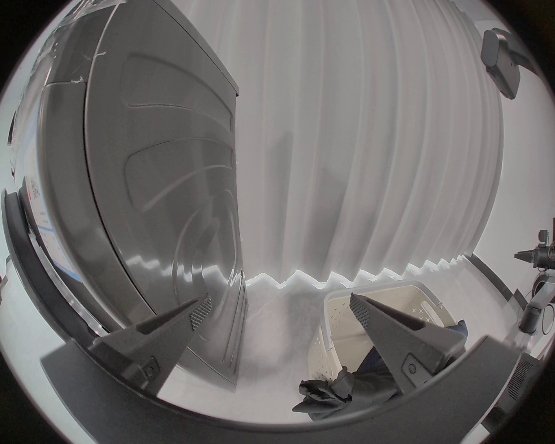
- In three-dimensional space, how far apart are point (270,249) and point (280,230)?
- About 5.6in
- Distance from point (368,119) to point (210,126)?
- About 24.1in
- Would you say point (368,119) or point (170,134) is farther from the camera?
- Point (368,119)
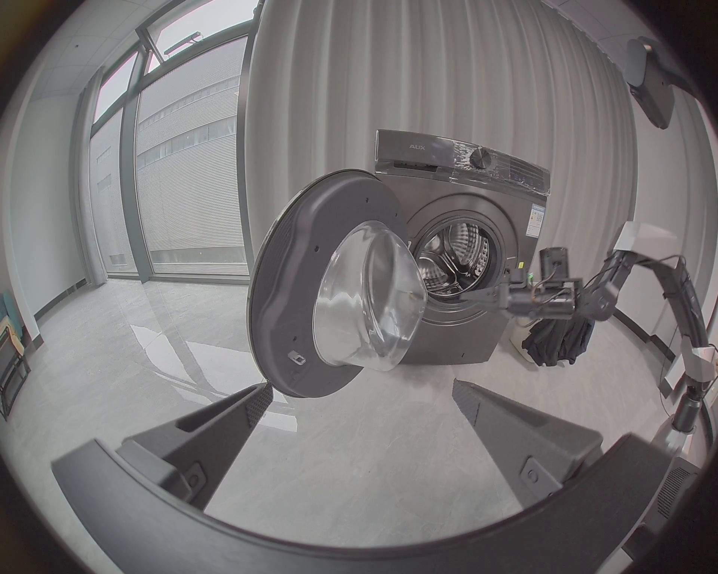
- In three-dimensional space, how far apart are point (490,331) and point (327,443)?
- About 28.5in
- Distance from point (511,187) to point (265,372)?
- About 29.3in
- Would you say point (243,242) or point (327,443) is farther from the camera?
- Point (243,242)
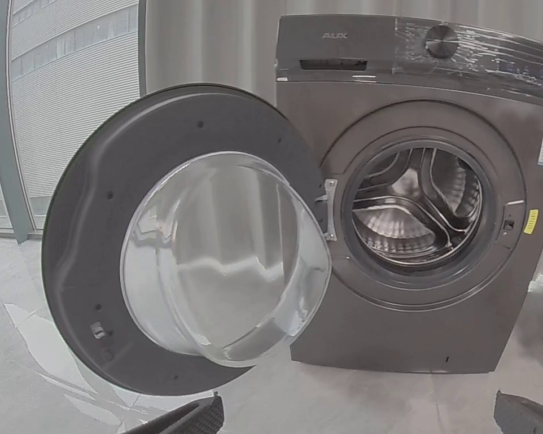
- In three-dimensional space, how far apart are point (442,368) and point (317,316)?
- About 14.8in
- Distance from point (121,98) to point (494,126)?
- About 61.6in
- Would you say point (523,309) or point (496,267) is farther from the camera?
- Point (523,309)
